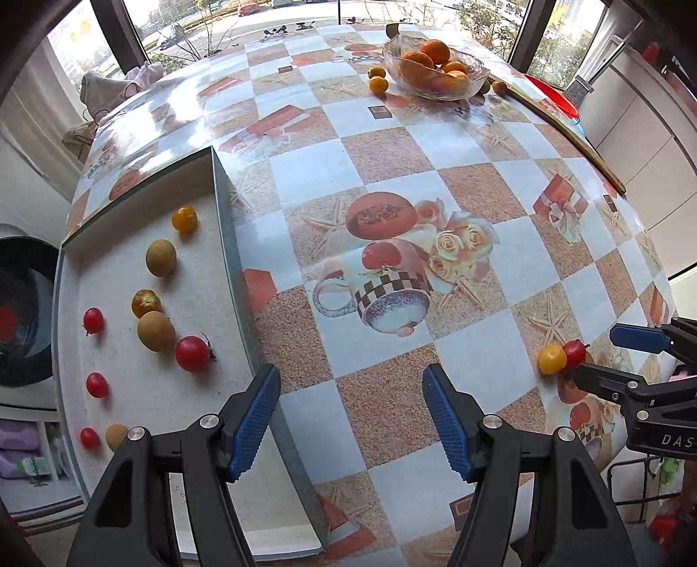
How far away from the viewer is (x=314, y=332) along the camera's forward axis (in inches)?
6.54

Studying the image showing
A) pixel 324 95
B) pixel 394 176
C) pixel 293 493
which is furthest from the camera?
pixel 324 95

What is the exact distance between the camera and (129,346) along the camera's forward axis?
15.6 cm

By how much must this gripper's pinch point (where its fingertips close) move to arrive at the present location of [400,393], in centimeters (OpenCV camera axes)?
(3.1, 2.3, 2.4)

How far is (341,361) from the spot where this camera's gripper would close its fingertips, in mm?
31

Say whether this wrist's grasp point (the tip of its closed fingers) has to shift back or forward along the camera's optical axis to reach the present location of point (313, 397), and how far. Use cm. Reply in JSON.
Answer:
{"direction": "forward", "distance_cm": 2.4}

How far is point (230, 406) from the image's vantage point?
3.21 inches

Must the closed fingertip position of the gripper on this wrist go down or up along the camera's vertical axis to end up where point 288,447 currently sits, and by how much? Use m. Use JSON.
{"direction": "down", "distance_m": 0.050}

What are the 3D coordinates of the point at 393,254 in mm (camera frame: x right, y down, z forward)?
(29, -30, 180)

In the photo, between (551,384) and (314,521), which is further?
(551,384)

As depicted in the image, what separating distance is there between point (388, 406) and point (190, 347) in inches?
4.95

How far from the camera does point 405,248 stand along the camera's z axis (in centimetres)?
18.1

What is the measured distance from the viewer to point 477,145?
0.708 ft

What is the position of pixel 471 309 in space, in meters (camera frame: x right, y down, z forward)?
(0.081, 0.008, 0.169)

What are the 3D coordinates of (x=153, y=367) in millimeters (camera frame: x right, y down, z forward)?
(-143, 50, 152)

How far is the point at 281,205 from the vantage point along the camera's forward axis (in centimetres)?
19.3

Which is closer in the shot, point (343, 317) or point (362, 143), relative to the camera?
point (343, 317)

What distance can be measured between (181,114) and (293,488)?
0.426 meters

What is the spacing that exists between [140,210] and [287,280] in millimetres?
170

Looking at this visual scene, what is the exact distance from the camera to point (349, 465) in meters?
0.142

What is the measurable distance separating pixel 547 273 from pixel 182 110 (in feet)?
1.520

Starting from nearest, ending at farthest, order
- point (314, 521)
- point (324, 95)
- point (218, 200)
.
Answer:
point (314, 521) → point (218, 200) → point (324, 95)

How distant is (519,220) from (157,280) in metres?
0.301

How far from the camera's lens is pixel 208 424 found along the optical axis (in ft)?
0.228

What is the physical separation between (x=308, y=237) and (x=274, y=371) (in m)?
0.105

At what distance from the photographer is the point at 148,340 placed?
13.6 centimetres

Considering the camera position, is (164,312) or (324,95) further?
(324,95)
